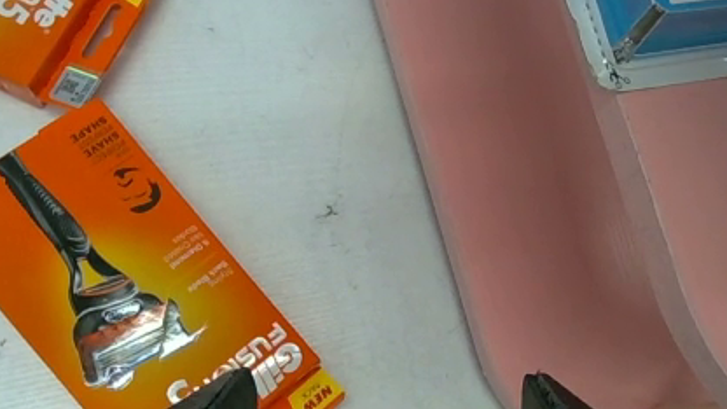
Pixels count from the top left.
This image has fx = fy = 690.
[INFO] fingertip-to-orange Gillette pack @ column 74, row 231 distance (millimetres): 245
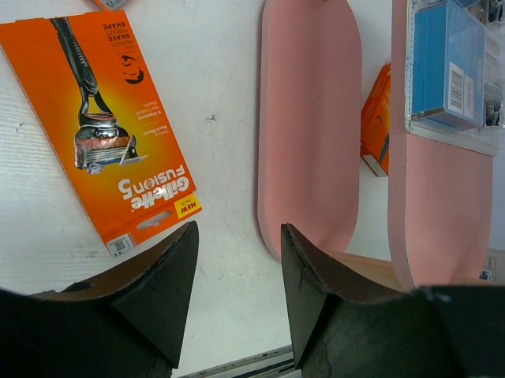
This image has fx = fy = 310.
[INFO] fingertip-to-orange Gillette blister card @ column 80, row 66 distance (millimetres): 208
